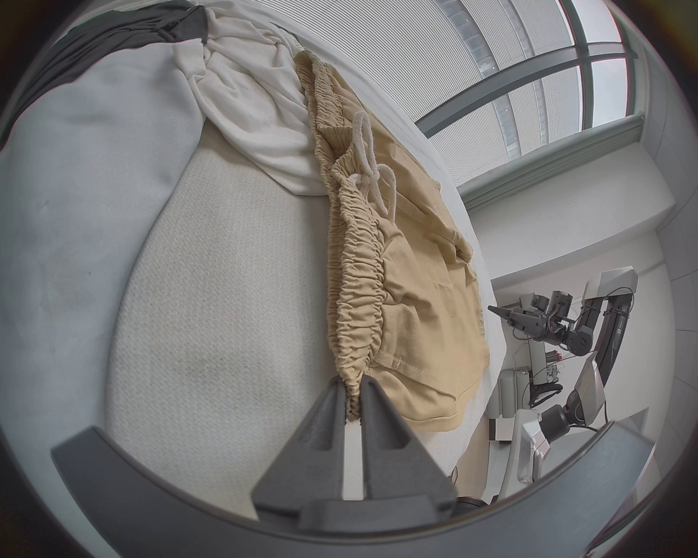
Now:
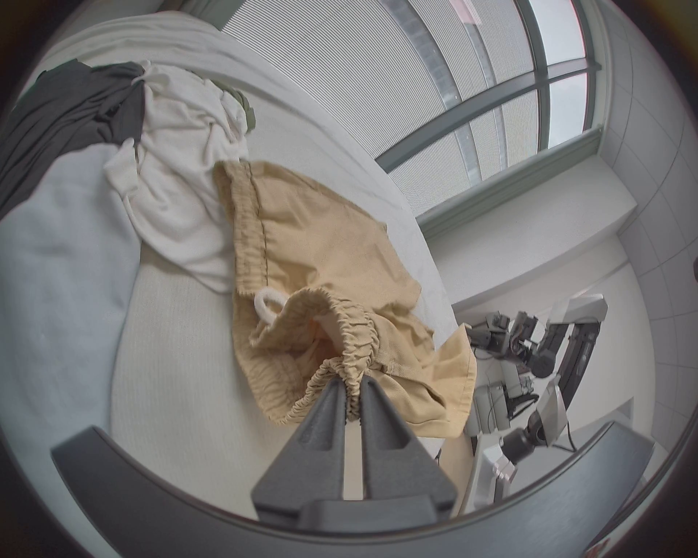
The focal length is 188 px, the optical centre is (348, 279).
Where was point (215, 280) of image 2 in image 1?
[290, 179]
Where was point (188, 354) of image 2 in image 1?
[253, 250]
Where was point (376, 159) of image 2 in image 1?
[415, 123]
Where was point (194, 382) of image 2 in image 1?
[257, 288]
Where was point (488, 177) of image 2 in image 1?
[528, 152]
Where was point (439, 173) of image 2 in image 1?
[479, 142]
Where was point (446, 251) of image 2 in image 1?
[485, 226]
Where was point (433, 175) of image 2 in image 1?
[472, 144]
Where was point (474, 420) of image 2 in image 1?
[497, 405]
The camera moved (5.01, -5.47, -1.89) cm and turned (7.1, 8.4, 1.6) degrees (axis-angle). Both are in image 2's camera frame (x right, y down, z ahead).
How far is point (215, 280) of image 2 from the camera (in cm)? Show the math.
In image 1: (290, 179)
Lens distortion: too large to triangulate
Estimated depth ≈ 13.5 cm
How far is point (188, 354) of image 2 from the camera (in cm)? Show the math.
In image 1: (253, 250)
Lens distortion: too large to triangulate
Estimated depth ≈ 10.1 cm
